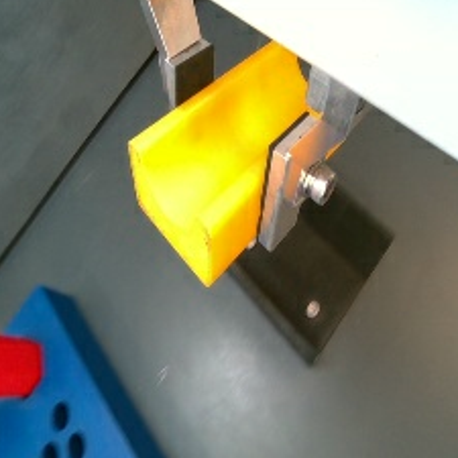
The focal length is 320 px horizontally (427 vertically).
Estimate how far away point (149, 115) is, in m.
0.393
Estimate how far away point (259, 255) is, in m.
0.312
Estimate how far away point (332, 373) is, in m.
0.280
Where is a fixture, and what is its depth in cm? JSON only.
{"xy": [322, 290], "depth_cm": 29.0}
